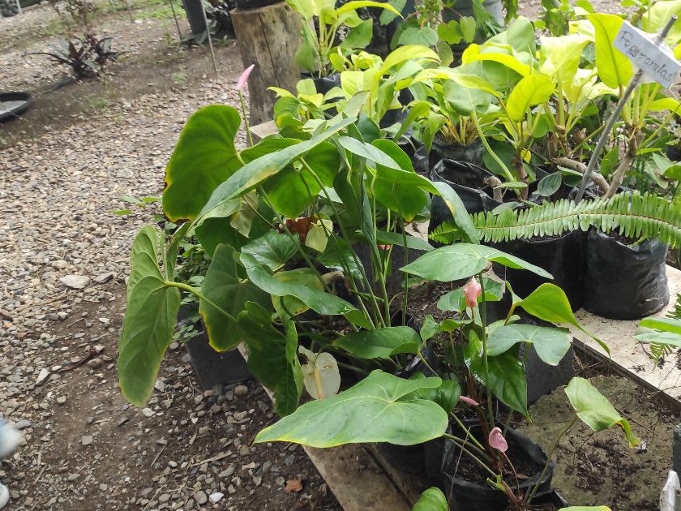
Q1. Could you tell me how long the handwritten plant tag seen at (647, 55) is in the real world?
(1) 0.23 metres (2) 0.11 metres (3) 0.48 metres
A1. (2) 0.11 metres

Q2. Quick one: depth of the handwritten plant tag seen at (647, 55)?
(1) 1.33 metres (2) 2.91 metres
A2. (1) 1.33 metres

